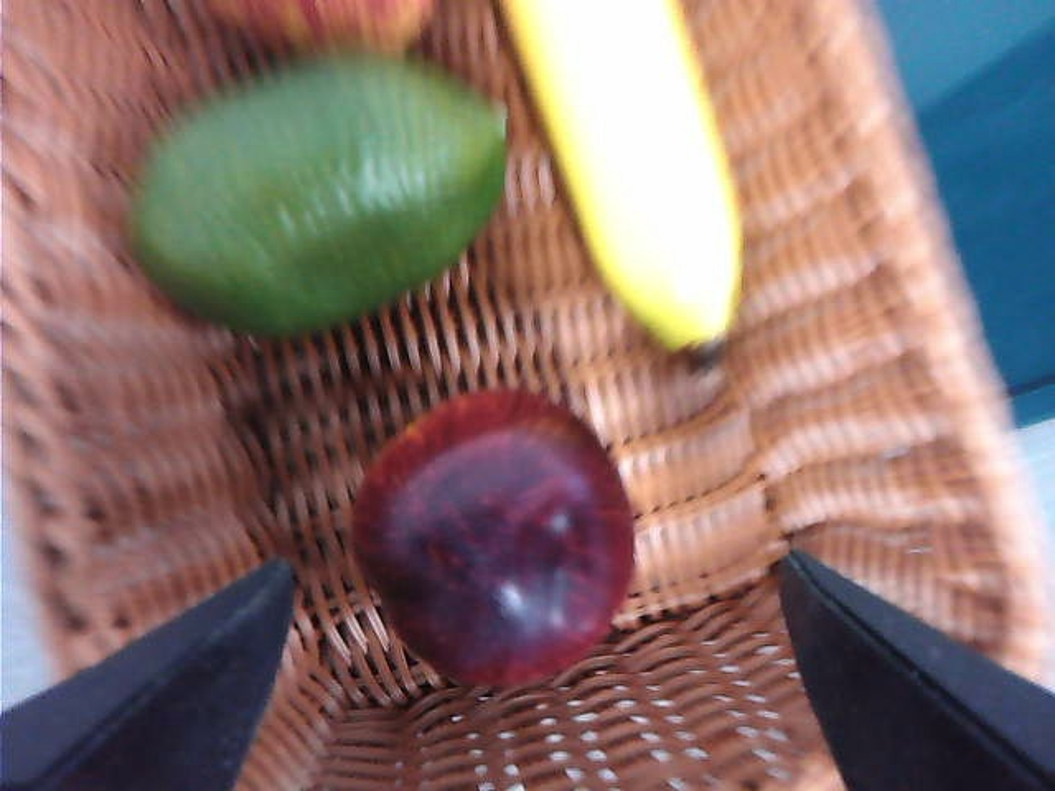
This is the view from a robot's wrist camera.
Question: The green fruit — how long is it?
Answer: 8.8 cm

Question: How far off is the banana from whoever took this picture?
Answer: 18.0 cm

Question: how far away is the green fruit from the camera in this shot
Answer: 15.6 cm

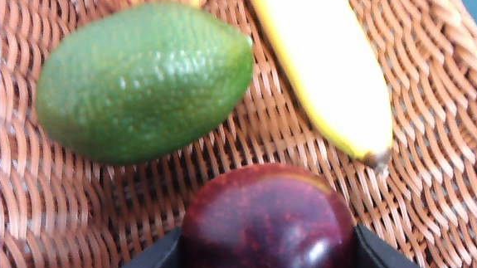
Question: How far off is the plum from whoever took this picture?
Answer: 9.8 cm

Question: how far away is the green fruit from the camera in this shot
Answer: 13.4 cm

